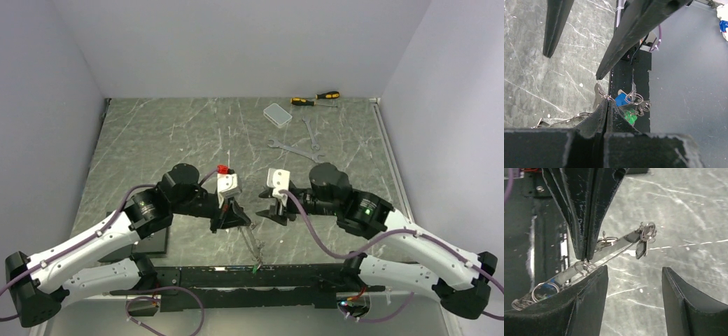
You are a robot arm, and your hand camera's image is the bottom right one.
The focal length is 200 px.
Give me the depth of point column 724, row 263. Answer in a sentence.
From where the picture was taken, point column 724, row 263 is about 16.8 inches away.

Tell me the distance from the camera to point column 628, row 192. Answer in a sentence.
Looking through the camera, point column 628, row 192 is about 18.3 inches away.

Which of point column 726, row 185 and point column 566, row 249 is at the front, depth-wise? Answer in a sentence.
Of point column 566, row 249 and point column 726, row 185, the one nearer the lens is point column 566, row 249.

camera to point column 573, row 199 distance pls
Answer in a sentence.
In camera coordinates, point column 573, row 199 has a depth of 5.1 inches.

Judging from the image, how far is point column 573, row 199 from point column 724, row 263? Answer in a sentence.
The distance of point column 573, row 199 from point column 724, row 263 is about 16.1 inches.

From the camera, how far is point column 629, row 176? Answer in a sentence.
The distance between the lens and point column 629, row 176 is 18.8 inches.

